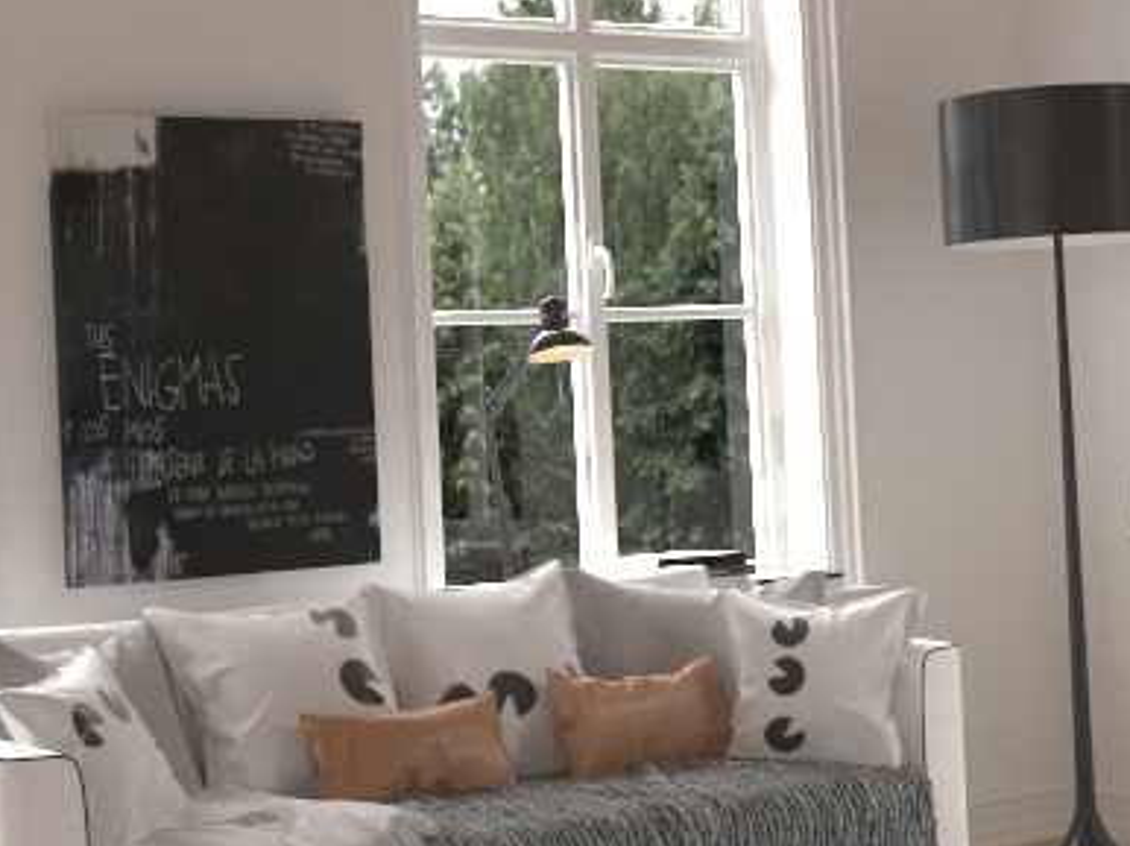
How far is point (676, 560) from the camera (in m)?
5.839
